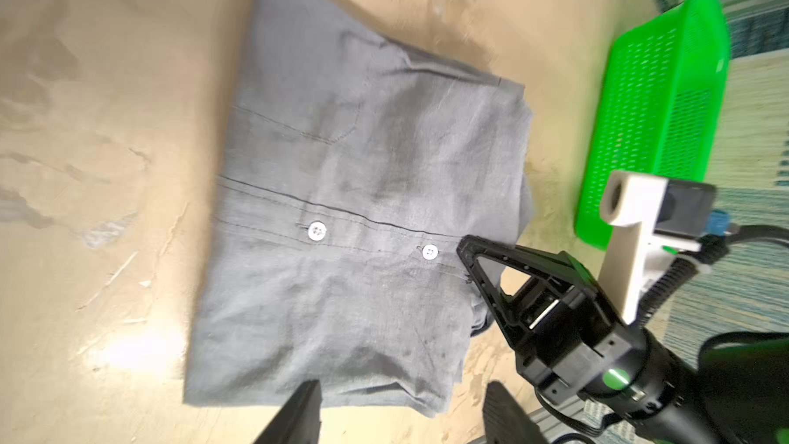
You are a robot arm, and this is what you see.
From the camera's view, to which side is the gripper displaced from the white button seen at 317,230, left or right? right
Which side of the white button seen at 317,230 do I put my fingers on to slide it farther from the gripper, right or left, in the camera view? right
